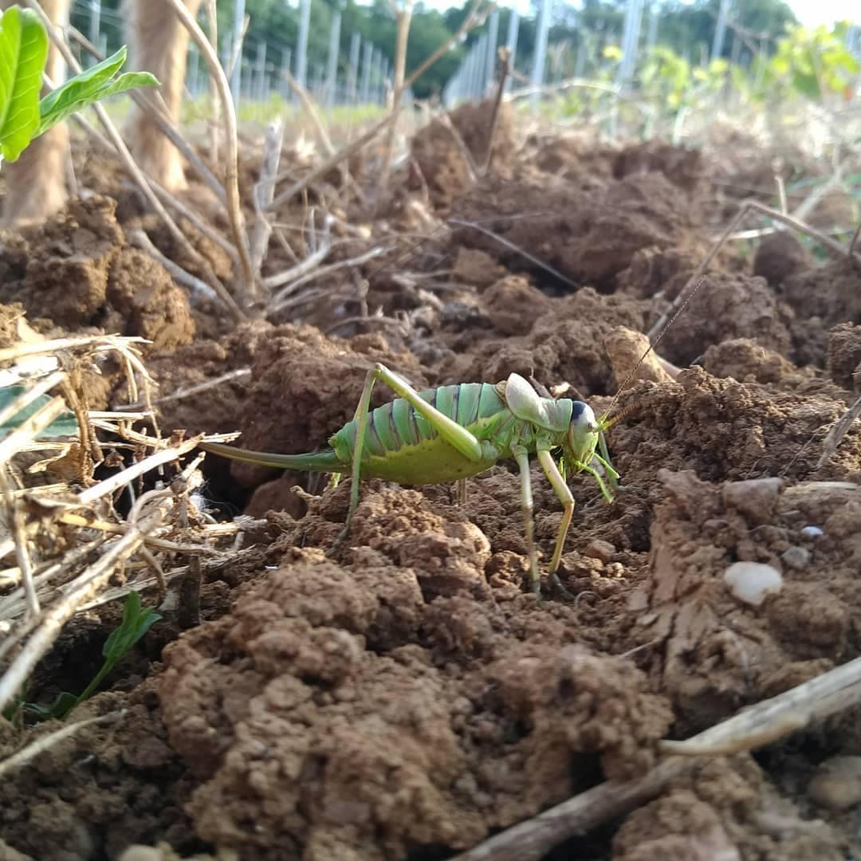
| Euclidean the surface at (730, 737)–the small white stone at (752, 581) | 30mm |
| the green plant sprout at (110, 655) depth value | 217mm |
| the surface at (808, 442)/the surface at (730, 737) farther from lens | the surface at (808, 442) |
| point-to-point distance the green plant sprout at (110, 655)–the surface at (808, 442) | 133mm |
